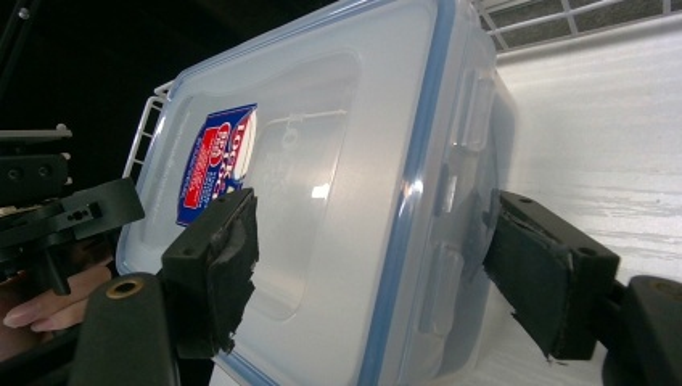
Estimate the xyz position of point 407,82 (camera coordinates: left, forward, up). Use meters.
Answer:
(-0.017, 0.086, 0.027)

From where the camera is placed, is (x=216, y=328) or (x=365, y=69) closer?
(x=216, y=328)

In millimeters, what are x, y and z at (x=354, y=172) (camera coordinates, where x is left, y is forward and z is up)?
(-4, 90, 5)

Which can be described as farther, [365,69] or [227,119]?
[227,119]

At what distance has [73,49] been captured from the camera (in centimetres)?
95.1

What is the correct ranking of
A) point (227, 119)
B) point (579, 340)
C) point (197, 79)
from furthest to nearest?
point (197, 79), point (227, 119), point (579, 340)

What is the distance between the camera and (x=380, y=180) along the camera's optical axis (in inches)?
3.30

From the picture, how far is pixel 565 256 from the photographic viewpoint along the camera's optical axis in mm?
66

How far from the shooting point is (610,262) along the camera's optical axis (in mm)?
64

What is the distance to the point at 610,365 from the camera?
62 mm

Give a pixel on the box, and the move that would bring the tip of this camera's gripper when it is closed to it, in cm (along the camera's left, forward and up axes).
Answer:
(338,161), offset (0.9, -1.8, 1.5)

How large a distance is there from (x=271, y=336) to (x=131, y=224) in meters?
0.141

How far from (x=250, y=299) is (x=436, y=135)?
0.061 m

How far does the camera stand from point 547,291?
7.0 centimetres

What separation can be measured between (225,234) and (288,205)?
0.030 metres

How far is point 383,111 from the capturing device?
8.9cm

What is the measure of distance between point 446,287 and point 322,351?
0.033 m

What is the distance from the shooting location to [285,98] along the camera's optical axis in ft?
0.395
